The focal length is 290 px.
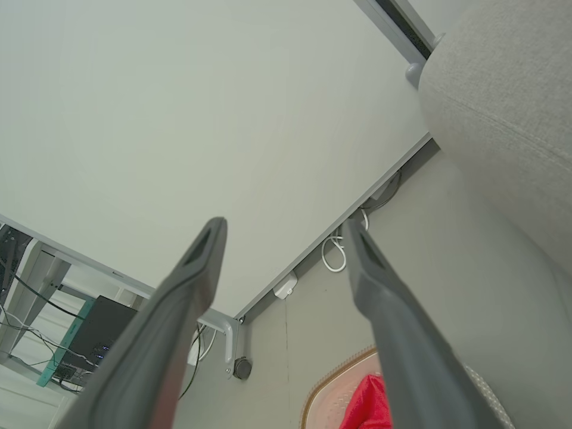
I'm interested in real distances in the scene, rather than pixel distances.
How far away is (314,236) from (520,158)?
669 millimetres

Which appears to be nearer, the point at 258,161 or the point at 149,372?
the point at 149,372

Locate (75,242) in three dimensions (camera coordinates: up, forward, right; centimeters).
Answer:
(-8.0, 82.8, -61.1)

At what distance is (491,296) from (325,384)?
322mm

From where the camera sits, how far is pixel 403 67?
2.115 feet

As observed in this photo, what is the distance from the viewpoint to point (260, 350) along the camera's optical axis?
955mm

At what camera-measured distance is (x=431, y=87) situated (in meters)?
0.37

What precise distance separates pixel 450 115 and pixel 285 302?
0.80 metres

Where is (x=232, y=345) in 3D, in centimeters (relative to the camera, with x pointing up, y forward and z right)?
(-43.9, 97.2, -18.2)

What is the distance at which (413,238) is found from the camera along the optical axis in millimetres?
692

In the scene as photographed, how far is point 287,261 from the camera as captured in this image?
3.043 feet

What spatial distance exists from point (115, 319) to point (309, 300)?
4.859ft

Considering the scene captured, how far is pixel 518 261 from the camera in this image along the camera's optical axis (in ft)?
1.58

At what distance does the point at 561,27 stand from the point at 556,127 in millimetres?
92

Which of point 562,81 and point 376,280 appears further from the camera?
point 562,81

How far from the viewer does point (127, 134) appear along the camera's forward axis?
2.219 ft

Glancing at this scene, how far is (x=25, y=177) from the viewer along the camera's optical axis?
713 mm

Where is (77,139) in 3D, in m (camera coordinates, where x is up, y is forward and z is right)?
(0.178, 0.673, -0.494)

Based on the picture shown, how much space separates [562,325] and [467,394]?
51.0 centimetres

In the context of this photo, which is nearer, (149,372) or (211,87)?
(149,372)

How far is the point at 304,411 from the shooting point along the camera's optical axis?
48.5cm

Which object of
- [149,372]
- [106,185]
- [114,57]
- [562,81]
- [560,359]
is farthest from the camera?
[106,185]

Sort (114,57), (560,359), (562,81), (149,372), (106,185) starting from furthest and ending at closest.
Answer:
(106,185)
(114,57)
(560,359)
(562,81)
(149,372)
